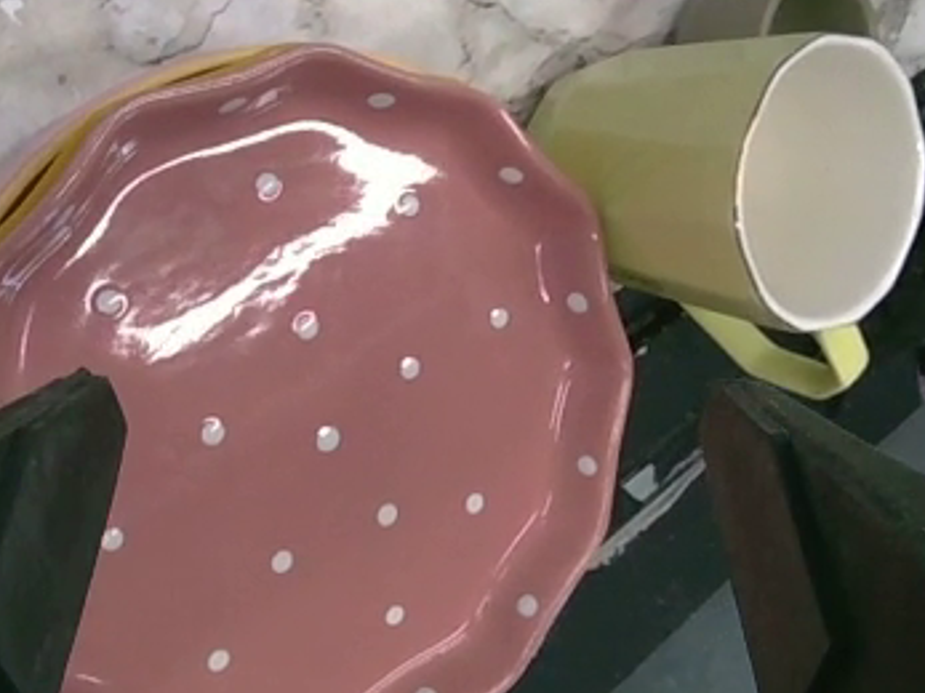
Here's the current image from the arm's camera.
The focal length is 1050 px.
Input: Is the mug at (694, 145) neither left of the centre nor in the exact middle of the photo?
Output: yes
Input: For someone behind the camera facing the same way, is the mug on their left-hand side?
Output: no
